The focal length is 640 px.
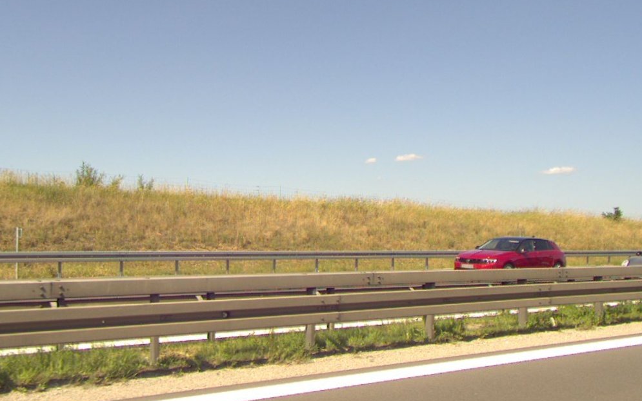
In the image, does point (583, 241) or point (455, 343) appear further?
point (583, 241)

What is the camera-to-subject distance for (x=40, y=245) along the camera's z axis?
2080 cm

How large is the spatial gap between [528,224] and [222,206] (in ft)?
67.5

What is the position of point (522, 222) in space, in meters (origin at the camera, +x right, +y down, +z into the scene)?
(11.75, 1.29, 40.14)

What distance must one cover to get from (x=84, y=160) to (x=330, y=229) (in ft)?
38.7

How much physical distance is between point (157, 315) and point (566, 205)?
4704 centimetres

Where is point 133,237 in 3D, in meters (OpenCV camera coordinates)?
(-7.12, 1.35, 23.31)

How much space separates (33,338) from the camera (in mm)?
5184

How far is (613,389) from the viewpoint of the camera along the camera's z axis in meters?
6.24

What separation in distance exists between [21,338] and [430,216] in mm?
31831

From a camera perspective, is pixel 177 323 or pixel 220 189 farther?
pixel 220 189

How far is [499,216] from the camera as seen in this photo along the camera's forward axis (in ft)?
132

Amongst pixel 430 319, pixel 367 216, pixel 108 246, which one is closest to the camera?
pixel 430 319

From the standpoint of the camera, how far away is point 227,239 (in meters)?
26.1

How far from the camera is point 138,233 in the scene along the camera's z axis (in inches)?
933

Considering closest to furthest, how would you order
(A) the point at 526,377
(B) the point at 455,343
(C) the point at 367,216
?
(A) the point at 526,377, (B) the point at 455,343, (C) the point at 367,216

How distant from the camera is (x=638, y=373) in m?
7.01

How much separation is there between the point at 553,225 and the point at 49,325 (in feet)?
132

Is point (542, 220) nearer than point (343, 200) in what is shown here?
No

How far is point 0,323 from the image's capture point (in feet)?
16.6

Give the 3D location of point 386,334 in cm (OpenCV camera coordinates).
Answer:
(80, 163, 819)

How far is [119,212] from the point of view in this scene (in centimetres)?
2446

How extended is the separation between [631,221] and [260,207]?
31753 mm
